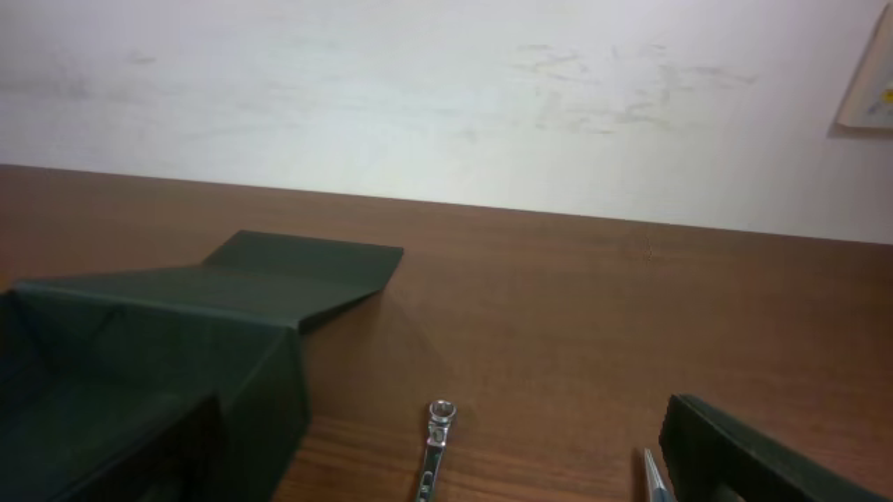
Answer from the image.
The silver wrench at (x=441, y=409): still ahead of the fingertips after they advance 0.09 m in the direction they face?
Yes
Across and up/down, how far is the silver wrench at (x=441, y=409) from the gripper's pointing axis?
Left 0.002 m and down 0.165 m
